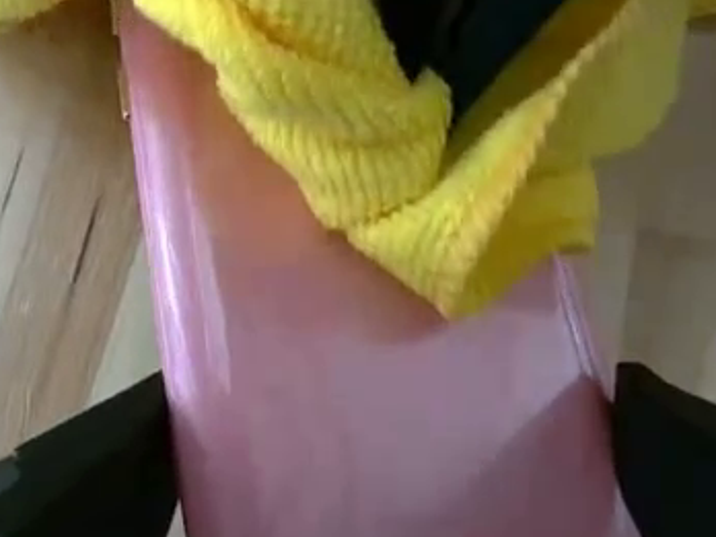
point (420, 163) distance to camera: 9.5 cm
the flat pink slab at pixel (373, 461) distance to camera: 9.4 cm
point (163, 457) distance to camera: 9.1 cm
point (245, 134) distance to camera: 10.0 cm
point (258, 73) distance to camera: 8.7 cm
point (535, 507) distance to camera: 9.7 cm
